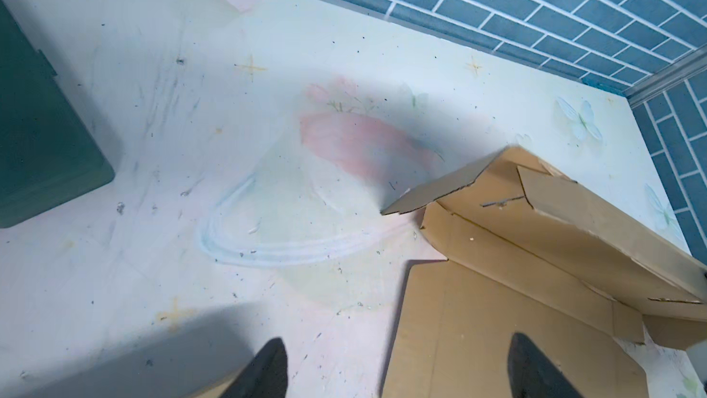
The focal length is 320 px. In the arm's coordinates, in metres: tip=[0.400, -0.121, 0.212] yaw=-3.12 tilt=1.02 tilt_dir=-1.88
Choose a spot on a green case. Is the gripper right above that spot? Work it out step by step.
Green case: pixel (26, 159)
Going straight down, the gripper lands at: (271, 344)
Gap right in the picture ≈ -0.172 m
Gap up in the picture ≈ 0.101 m
Picture right, in the arm's axes = (cos(yaw), sin(yaw)) = (cos(-3.12), sin(-3.12)) = (-1.000, -0.022)
Picture up, in the arm's axes = (-sin(yaw), cos(yaw)) = (0.022, -1.000)
Move = gap right * picture right + gap up * picture up = -0.172 * (-1.000, -0.022) + 0.101 * (0.022, -1.000) = (0.174, -0.097) m
Goal = tip + move = (0.400, -0.121) + (0.174, -0.097) = (0.574, -0.218) m
Distance to move = sqrt(0.174^2 + (-0.097)^2) = 0.199 m
Lined up (within 0.02 m)? 0.199 >= 0.02, so no
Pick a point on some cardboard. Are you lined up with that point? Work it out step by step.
Cardboard: pixel (556, 269)
Going straight down, the gripper lands at: (271, 344)
Gap right in the picture ≈ 0.347 m
Gap up in the picture ≈ 0.078 m
Picture right, in the arm's axes = (cos(yaw), sin(yaw)) = (cos(-3.12), sin(-3.12)) = (-1.000, -0.022)
Picture up, in the arm's axes = (-sin(yaw), cos(yaw)) = (0.022, -1.000)
Move = gap right * picture right + gap up * picture up = 0.347 * (-1.000, -0.022) + 0.078 * (0.022, -1.000) = (-0.345, -0.086) m
Goal = tip + move = (0.400, -0.121) + (-0.345, -0.086) = (0.055, -0.207) m
Distance to move = sqrt((-0.345)^2 + (-0.086)^2) = 0.356 m
Lined up (within 0.02 m)? 0.356 >= 0.02, so no
